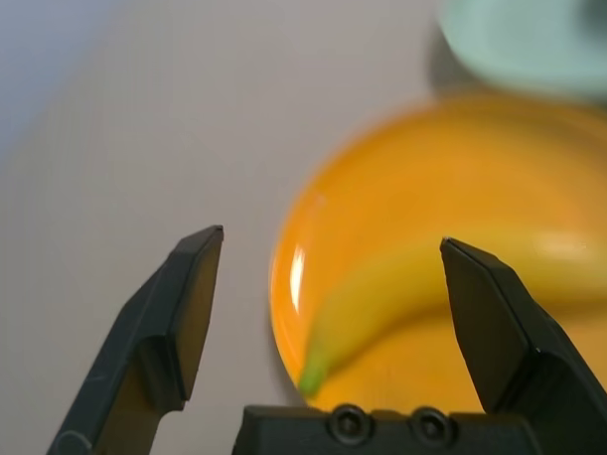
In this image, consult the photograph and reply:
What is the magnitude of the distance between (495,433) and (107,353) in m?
0.068

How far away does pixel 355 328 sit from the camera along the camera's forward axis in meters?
0.206

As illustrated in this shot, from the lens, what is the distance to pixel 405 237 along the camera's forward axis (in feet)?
0.739

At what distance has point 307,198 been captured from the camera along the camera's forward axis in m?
0.253

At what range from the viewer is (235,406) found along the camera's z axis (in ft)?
0.740

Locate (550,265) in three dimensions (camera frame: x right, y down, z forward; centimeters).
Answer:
(11.3, 1.8, 17.9)

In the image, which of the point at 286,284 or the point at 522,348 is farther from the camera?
the point at 286,284

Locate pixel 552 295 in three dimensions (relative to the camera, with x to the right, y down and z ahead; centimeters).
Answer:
(11.1, 3.0, 17.4)

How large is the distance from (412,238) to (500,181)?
0.055 meters

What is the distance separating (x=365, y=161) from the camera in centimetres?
25.3

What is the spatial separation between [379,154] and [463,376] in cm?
13.7

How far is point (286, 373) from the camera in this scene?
22.2cm

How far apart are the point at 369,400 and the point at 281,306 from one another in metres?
0.070

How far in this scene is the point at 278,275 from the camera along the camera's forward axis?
0.781ft

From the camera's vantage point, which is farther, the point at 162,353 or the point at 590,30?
the point at 590,30

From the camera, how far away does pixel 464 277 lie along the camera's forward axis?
0.110m

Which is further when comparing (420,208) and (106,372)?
(420,208)

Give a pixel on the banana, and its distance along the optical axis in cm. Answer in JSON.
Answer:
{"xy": [409, 294], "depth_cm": 20.4}
